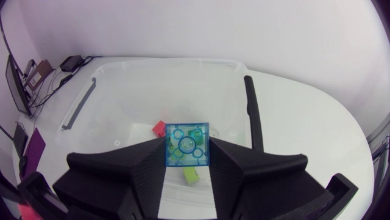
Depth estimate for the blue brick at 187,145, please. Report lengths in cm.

Its depth is about 9.4 cm.

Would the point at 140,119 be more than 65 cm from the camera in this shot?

no

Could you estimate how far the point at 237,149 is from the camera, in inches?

The point at 237,149 sits about 2.6 in away.

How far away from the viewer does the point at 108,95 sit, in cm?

That's 26.6 cm.

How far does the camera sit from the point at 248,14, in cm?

The depth is 31.3 cm.

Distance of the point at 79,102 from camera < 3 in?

no

